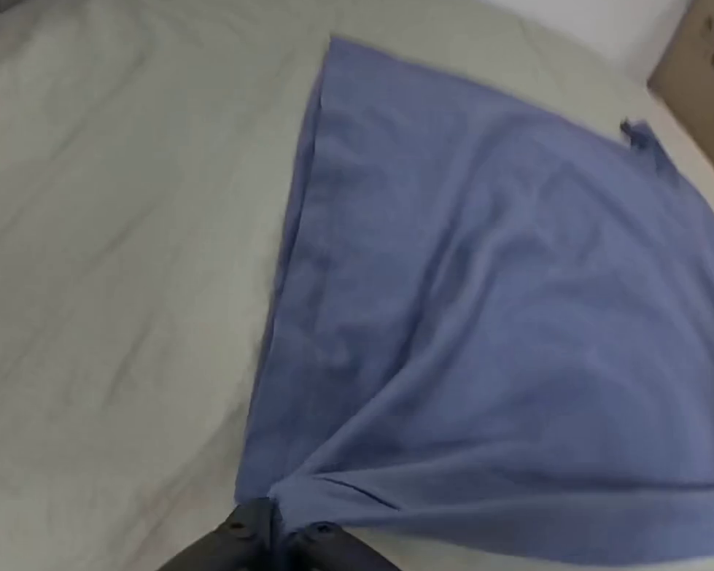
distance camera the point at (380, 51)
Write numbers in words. thirty-nine centimetres
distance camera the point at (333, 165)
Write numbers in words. twenty-six centimetres
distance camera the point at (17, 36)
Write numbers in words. thirty-four centimetres
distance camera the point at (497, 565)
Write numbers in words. fifteen centimetres
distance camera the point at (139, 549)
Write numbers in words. twelve centimetres
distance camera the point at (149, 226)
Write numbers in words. twenty centimetres
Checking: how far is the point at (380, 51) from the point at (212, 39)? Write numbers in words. seventeen centimetres
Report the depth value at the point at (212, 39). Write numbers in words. thirty-five centimetres
